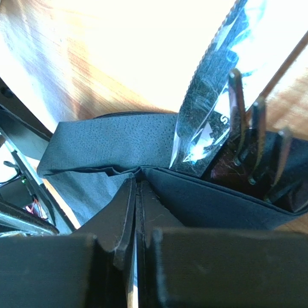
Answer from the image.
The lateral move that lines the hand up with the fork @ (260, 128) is 3.5 cm right.
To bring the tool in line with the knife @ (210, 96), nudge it right.
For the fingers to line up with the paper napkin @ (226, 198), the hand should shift 3.1 cm right.
